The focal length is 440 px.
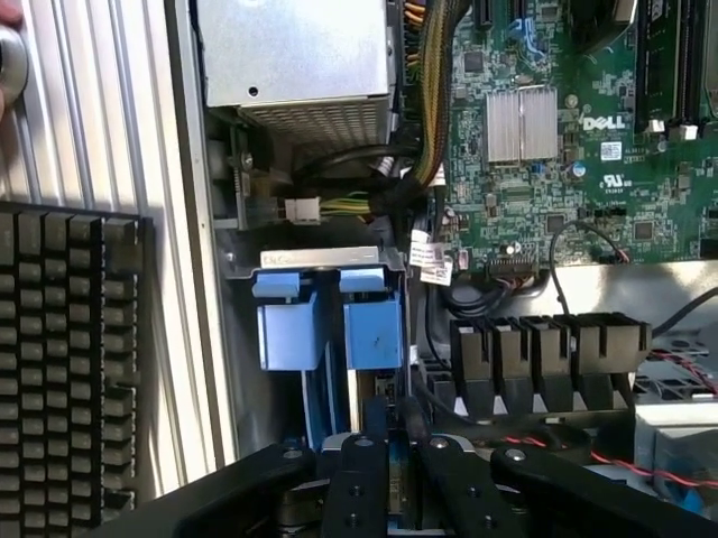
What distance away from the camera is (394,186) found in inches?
9.14

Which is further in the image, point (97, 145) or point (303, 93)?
point (97, 145)

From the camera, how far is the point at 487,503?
7.8 centimetres

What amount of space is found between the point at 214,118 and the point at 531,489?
0.150m

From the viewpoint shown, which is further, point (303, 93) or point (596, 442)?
point (596, 442)

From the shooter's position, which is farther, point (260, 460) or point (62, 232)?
point (62, 232)

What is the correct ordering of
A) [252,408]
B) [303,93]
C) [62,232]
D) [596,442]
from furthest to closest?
[62,232] > [596,442] > [252,408] > [303,93]

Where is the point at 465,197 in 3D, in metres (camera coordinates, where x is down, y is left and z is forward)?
(-0.051, -0.071, 0.295)

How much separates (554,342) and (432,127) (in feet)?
0.420

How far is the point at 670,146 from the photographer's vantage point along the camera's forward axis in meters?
0.284

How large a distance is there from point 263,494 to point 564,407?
0.622 feet

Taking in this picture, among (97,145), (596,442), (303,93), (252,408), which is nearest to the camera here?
(303,93)

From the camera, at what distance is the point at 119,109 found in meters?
0.321

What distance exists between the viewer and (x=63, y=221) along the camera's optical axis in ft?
0.972

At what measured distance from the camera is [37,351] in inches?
12.35

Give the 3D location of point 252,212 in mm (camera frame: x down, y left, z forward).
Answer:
(-25, 43, 179)

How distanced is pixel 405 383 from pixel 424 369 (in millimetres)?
124

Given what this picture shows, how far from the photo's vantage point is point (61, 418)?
0.319 metres

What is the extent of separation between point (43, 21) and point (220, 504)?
14.94 inches

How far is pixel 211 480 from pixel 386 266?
0.323ft

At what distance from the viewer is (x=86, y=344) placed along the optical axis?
308mm

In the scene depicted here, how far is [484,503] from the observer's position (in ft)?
0.257

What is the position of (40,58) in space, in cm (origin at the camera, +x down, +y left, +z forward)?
(-15.7, 23.1, 31.7)
